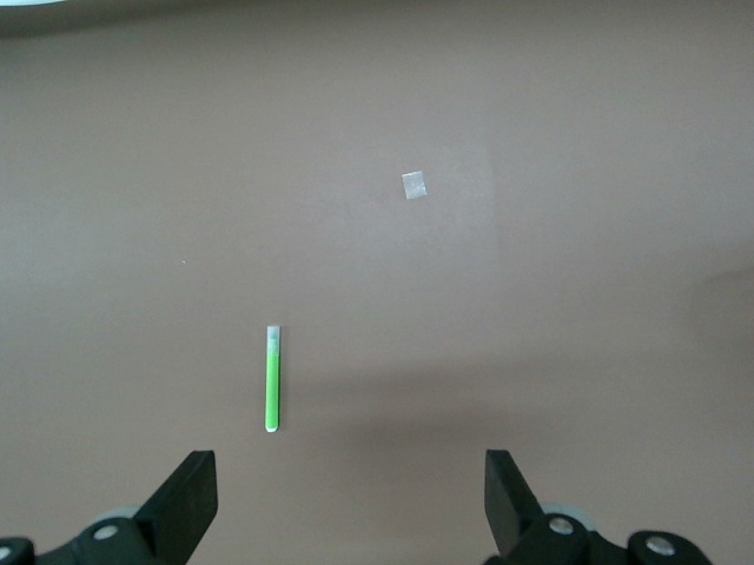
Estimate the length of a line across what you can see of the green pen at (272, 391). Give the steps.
True span ≈ 13.1 cm
Endpoints: (272, 431), (274, 326)
Apparent span = √((274 - 272)² + (431 - 326)²) = 105 px
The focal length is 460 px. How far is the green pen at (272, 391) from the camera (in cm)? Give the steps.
Depth = focal length · true span / apparent span = 460 · 13.1 / 105 = 57.4 cm
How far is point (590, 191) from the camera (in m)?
0.519
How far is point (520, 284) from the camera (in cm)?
53.4
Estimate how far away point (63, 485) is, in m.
0.603
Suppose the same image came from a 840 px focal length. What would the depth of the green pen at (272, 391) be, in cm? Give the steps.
Depth = focal length · true span / apparent span = 840 · 13.1 / 105 = 104.8 cm
